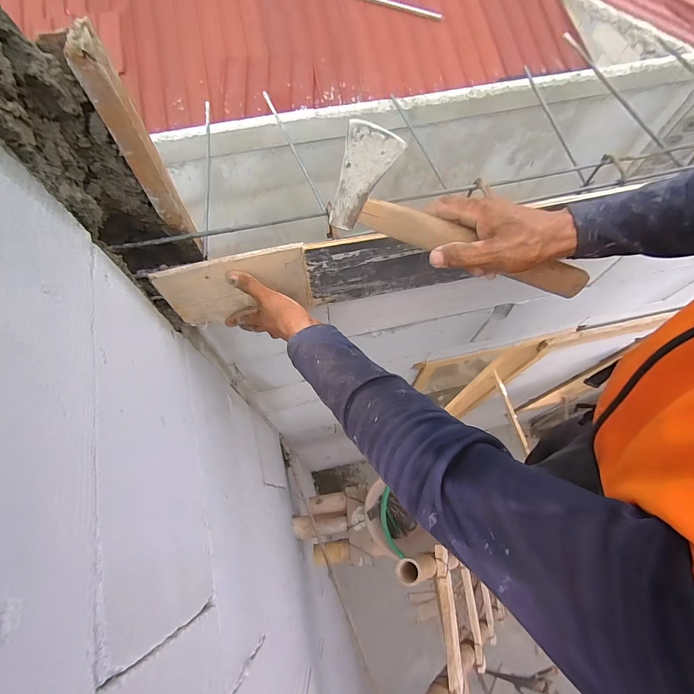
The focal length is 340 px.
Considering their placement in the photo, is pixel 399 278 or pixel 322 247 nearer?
pixel 322 247

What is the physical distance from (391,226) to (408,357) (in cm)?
62.1

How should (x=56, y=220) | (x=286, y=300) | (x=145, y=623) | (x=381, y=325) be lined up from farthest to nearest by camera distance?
(x=381, y=325) → (x=286, y=300) → (x=56, y=220) → (x=145, y=623)

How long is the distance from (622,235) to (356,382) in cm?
29.4

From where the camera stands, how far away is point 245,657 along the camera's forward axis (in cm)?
42.4

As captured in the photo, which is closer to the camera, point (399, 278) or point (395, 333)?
point (399, 278)

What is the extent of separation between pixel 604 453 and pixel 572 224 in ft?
0.754

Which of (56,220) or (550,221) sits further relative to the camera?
(550,221)

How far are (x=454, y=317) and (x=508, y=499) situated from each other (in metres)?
0.615

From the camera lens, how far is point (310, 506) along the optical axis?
119.7 cm

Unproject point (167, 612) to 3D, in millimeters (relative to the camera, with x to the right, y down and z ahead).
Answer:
(-154, 228, 281)

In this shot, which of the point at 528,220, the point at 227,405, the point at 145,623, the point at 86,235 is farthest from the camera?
the point at 227,405

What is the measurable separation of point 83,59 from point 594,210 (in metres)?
0.484

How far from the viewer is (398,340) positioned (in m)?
0.841

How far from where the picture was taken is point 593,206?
1.133 feet

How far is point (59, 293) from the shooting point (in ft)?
0.830

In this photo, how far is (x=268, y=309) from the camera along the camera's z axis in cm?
45.3

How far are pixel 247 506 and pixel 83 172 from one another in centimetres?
55.8

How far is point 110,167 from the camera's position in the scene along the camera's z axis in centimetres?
37.8

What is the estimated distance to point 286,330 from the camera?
447mm

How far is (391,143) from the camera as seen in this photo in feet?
1.133

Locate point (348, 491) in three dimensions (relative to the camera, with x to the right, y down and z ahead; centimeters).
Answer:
(0.6, 52.7, 122.2)

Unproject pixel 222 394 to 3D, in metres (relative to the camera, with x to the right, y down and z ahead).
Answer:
(-0.237, 0.093, 0.645)
